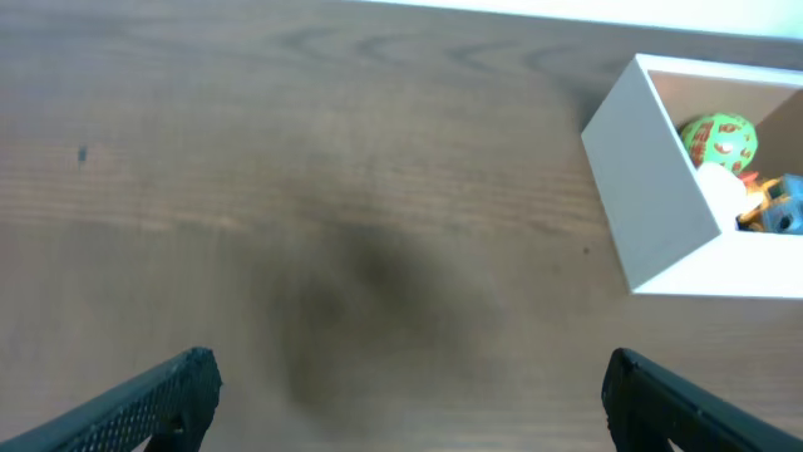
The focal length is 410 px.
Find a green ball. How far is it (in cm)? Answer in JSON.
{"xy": [720, 139], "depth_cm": 37.7}
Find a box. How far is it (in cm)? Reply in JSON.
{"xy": [686, 256], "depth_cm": 28.7}
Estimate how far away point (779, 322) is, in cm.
35.0
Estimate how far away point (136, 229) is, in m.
0.323
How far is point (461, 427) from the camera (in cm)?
27.6
